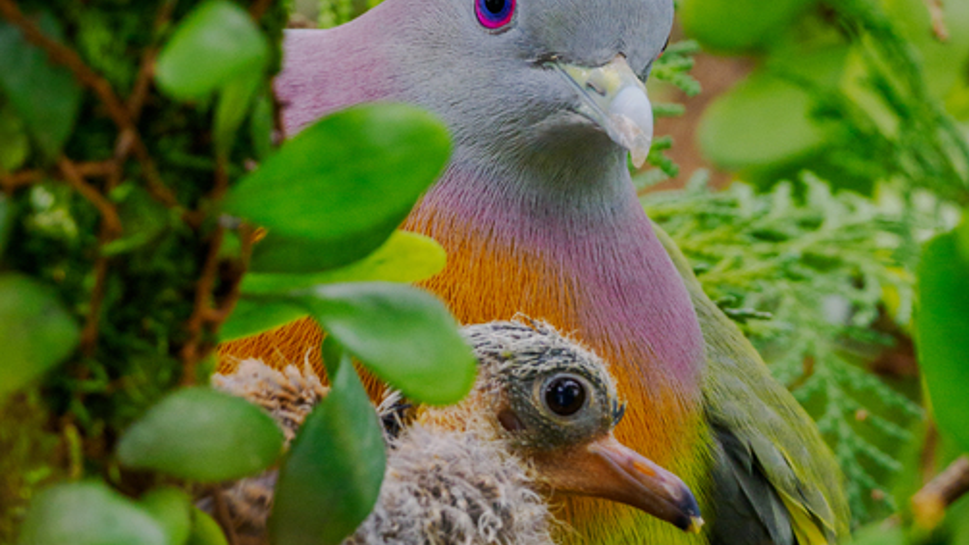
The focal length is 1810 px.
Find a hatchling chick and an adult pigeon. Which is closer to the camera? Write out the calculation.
Hatchling chick: pixel (471, 484), depth ≈ 30.1 cm
Adult pigeon: pixel (590, 276), depth ≈ 34.7 cm
Compare the depths: 30.1 < 34.7
Closer to the camera: hatchling chick
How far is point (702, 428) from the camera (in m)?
0.361
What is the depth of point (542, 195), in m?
0.351
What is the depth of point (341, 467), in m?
0.236
